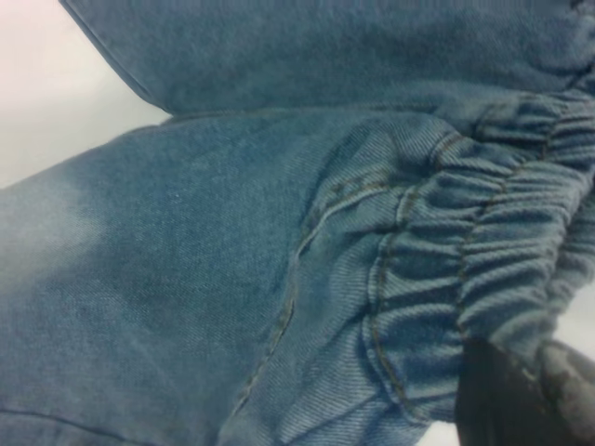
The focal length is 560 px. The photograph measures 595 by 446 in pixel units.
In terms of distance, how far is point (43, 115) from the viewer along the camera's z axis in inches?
18.27

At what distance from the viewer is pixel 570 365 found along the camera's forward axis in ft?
0.365

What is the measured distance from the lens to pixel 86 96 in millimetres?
434

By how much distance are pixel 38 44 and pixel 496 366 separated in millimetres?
456

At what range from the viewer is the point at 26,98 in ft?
1.549

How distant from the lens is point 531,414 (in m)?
0.093

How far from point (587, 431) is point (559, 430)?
2.0cm

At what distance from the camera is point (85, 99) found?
17.17 inches

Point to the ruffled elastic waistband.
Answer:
(483, 269)

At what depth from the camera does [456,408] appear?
5.00 inches

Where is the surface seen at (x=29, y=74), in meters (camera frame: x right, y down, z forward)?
(-0.215, -0.125, 0.466)

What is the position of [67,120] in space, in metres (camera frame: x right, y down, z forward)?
(-0.177, -0.085, 0.449)

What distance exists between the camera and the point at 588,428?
0.106 m
